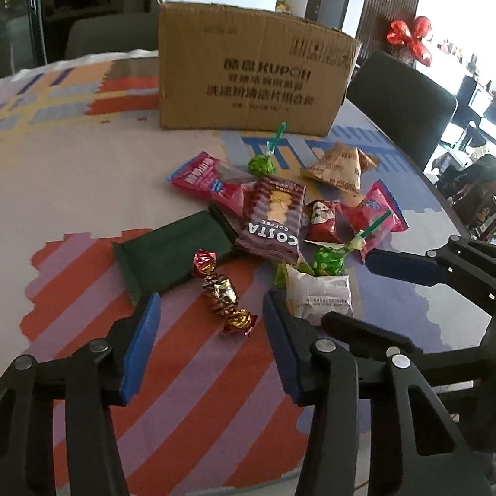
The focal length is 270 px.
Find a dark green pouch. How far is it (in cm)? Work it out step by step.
Location: (170, 254)
Edge pixels: (123, 274), (234, 230)
Span in the image = √((234 − 123)² + (274 − 230)²) = 119 px
Physical span ≈ 8.7 cm
Distance = focal length × physical span / span in the image = 270 × 8.7 / 119 = 19.7 cm
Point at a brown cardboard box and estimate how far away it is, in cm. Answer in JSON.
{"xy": [249, 77], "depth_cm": 25.6}
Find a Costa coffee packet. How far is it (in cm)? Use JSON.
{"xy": [272, 219], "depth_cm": 19.8}
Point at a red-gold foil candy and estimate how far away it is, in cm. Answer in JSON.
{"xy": [223, 293], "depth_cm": 15.8}
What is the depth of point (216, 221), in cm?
20.6
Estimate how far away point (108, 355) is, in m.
0.071
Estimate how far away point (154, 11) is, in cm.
100.1
